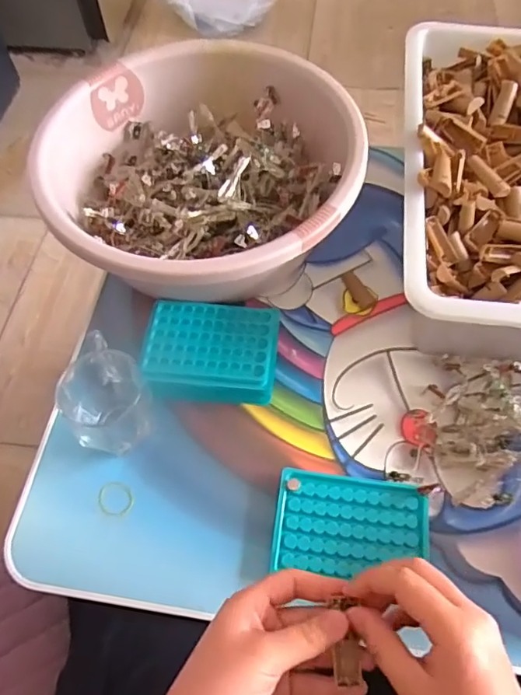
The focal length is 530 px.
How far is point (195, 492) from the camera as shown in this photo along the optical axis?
1.649ft

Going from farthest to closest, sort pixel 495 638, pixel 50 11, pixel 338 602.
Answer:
pixel 50 11
pixel 338 602
pixel 495 638

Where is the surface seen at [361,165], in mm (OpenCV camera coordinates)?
(100, -179, 523)

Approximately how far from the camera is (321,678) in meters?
0.338

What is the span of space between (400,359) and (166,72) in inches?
16.80

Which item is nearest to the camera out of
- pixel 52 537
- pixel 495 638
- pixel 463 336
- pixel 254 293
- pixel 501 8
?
pixel 495 638

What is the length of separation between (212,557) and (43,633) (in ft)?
0.638

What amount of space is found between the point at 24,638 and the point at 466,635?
0.426m

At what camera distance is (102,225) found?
1.957ft

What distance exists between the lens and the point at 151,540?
0.485 metres

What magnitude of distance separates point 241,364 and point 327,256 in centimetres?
18.7

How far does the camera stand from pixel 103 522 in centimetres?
48.7

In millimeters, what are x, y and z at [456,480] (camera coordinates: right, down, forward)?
(180, 123, 490)

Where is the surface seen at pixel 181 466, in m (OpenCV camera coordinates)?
(-0.075, 0.114, 0.510)

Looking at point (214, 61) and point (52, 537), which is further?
point (214, 61)

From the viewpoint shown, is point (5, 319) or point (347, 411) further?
point (5, 319)

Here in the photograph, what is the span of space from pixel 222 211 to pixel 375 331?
0.206 metres

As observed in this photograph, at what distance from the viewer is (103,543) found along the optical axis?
1.573 ft

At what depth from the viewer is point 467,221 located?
511 millimetres

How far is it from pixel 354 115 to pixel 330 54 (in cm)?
138.3

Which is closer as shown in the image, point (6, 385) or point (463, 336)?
point (463, 336)

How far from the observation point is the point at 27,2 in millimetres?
1526

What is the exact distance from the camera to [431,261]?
0.496 meters
